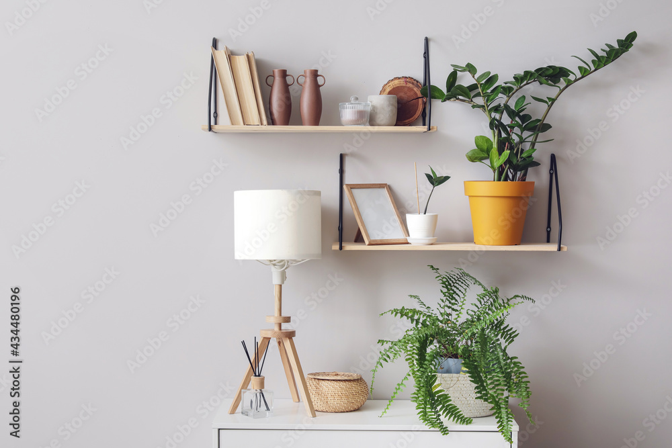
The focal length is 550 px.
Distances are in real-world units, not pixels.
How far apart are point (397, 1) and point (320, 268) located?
108 cm

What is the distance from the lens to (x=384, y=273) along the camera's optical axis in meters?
2.17

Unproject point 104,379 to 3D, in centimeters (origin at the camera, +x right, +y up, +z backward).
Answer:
(-91, -61, -216)

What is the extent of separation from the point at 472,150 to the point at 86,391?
1759mm

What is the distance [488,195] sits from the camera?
1.96 metres

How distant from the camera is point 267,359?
7.09ft

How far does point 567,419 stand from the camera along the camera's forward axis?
2156 mm

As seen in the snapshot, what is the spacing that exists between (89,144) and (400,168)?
4.00 feet

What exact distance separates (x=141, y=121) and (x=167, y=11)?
1.43 feet

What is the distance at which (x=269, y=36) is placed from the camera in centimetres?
213

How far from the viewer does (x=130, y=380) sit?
7.09ft

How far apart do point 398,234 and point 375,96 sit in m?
0.52

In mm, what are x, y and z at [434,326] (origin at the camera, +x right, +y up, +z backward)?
(334, -349, -1872)

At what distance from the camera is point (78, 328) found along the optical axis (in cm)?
216

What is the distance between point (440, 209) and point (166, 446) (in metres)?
1.42

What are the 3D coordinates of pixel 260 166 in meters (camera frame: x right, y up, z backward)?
(-0.30, 0.23, -2.16)

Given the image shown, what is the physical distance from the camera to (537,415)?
2.16 metres

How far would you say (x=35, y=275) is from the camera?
7.07ft
